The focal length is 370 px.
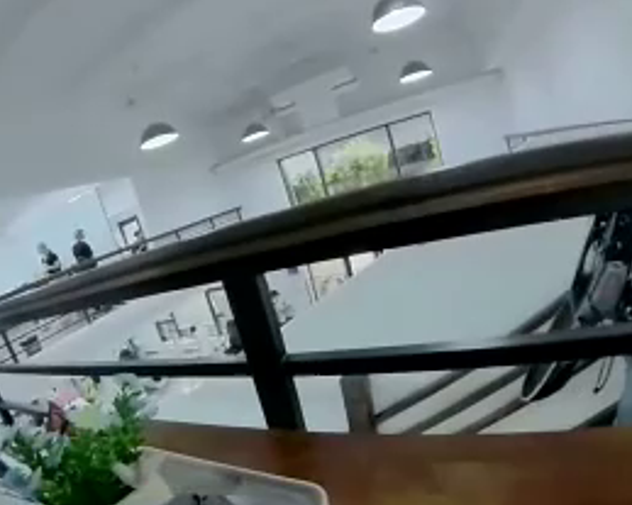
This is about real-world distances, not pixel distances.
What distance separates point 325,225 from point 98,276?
0.460m

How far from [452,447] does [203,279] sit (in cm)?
41.1

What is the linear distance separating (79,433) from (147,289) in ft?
1.147

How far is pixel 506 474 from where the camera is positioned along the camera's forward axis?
0.338 meters

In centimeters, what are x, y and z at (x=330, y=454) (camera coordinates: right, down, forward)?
(2.9, 24.2, 41.5)

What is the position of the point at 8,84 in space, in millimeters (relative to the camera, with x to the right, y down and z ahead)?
(-3226, -2097, 3108)

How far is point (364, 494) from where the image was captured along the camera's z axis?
0.345 m

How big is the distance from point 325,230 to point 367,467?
0.285 m

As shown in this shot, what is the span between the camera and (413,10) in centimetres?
312.2

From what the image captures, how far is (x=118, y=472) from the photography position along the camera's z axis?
0.274 metres

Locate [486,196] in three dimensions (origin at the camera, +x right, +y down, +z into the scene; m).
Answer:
(0.185, -0.063, 0.411)

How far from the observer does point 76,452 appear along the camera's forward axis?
0.831 ft

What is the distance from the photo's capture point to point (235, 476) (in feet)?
1.212

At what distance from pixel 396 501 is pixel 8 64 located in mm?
4699

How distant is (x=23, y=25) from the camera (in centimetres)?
261.9

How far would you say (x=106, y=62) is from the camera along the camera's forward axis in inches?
150.44

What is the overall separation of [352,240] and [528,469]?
1.047ft

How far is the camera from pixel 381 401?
216.9 cm
